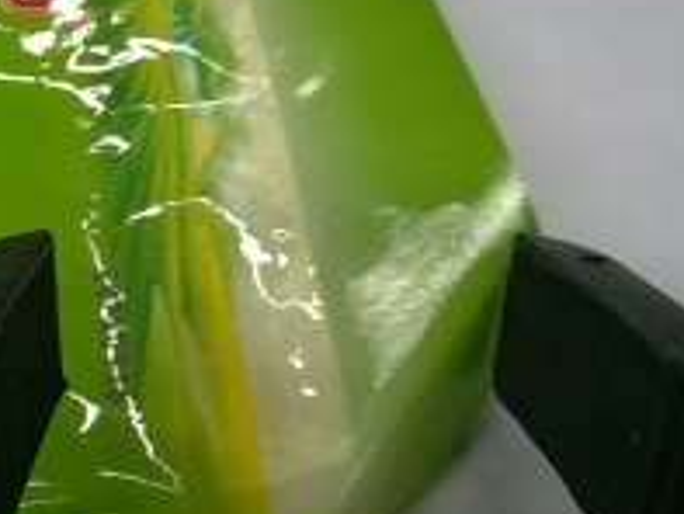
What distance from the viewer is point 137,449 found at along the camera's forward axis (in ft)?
0.307

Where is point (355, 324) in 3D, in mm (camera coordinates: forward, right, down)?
(119, 2, 10)

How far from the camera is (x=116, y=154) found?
0.426 feet

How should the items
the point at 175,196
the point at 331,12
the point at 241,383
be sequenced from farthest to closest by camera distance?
the point at 331,12 → the point at 175,196 → the point at 241,383

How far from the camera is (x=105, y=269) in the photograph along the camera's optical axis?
0.106 meters

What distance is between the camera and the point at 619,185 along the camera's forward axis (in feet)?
0.496

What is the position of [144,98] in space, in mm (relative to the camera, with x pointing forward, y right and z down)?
(133, -36, -29)

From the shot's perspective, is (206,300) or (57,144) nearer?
(206,300)

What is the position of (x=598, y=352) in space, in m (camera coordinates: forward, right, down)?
(0.084, 0.026, 0.010)

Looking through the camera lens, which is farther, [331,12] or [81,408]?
[331,12]

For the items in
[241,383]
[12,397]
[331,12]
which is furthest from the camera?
[331,12]

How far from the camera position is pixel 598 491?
84 mm

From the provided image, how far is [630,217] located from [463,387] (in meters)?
0.060

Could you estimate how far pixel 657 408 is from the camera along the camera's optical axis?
76mm

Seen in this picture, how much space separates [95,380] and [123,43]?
7.0cm

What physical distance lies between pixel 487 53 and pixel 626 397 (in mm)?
109

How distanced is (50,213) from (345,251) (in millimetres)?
48

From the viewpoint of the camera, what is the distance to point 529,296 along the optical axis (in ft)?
0.315

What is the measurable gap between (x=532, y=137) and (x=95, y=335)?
98mm

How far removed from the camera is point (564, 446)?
0.089m

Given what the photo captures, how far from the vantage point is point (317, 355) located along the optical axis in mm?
104

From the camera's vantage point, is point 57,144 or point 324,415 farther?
point 57,144

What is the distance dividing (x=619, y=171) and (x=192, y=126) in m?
0.081
